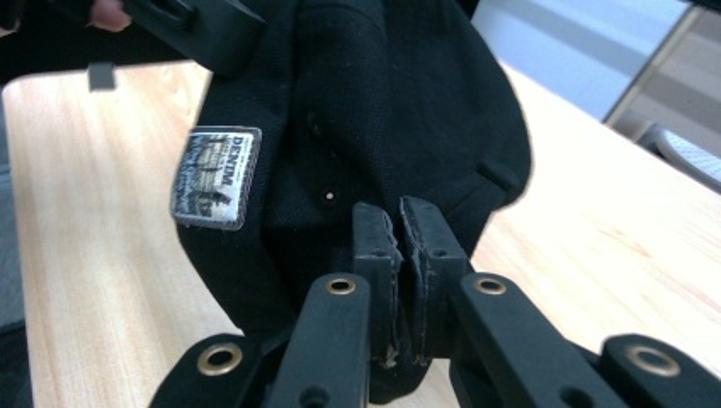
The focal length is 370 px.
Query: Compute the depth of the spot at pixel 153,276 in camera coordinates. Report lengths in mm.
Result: 219
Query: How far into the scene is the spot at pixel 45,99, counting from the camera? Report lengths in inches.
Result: 12.4
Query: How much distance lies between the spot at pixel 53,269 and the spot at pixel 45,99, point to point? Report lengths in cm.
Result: 19.0
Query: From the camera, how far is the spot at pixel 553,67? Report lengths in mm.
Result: 1277
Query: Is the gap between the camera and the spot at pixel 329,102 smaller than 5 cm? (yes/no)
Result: No
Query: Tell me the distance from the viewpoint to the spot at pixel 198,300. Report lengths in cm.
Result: 21.3
